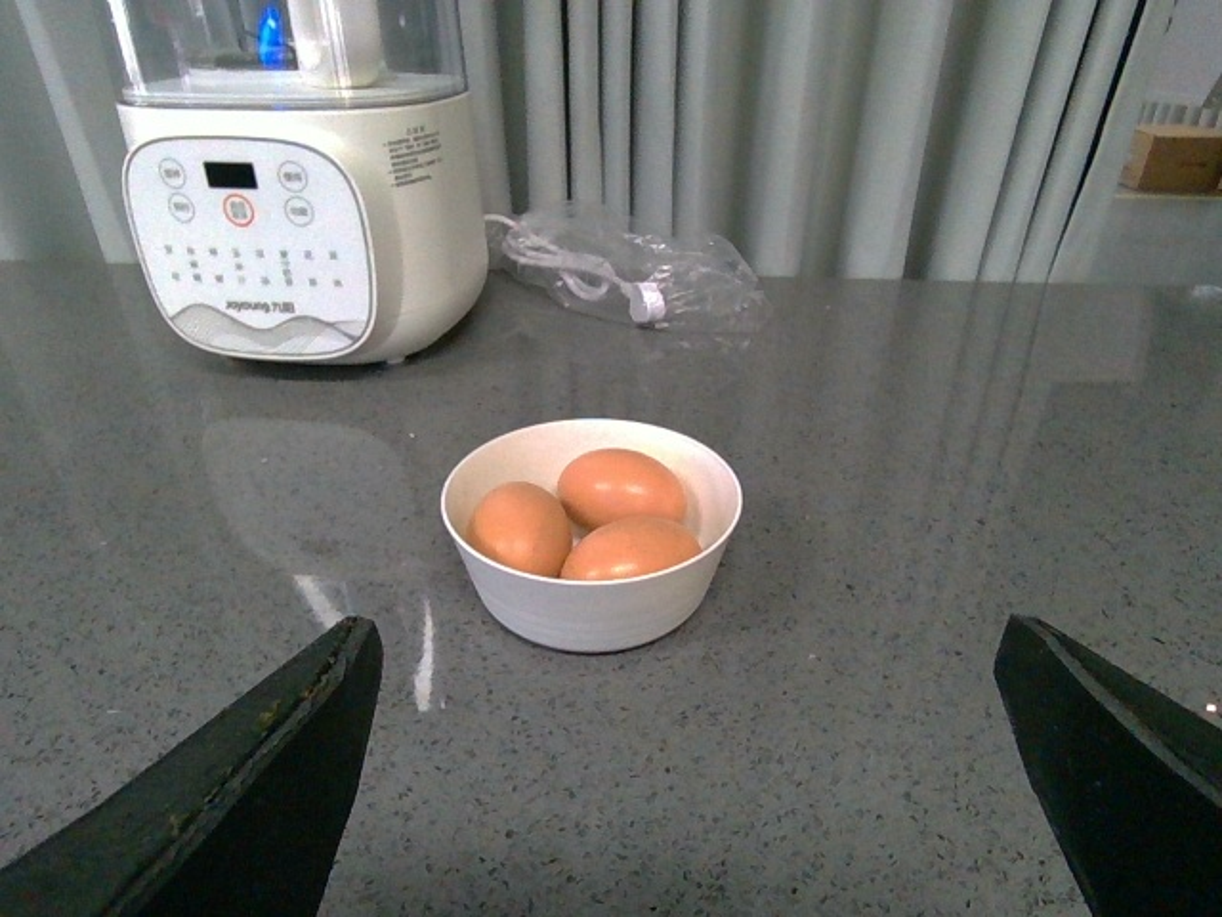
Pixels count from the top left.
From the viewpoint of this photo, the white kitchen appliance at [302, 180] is 42.0 centimetres away.
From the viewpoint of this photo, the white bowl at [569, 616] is 26.6 centimetres away.
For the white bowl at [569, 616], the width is 10.7 centimetres.
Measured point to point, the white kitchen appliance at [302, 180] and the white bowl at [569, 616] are 30.5 centimetres apart.
